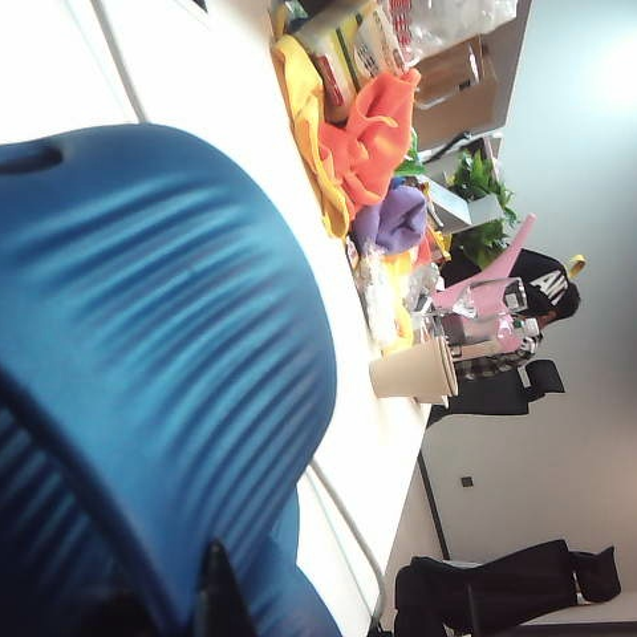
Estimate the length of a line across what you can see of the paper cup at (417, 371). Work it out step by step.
Actual size ≈ 10.1 cm
Edge pixels: (372, 379), (452, 365)
Size in the image = sqrt((452 - 372)^2 + (379 - 365)^2) = 81 px
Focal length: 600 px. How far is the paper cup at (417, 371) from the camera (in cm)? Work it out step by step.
Depth = focal length * actual size / size in the image = 600 * 10.1 / 81 = 74.8 cm
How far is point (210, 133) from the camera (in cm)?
46.5
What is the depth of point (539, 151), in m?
3.447
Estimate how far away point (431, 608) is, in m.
2.381
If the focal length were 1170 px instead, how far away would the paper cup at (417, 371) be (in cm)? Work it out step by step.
Depth = focal length * actual size / size in the image = 1170 * 10.1 / 81 = 145.9 cm
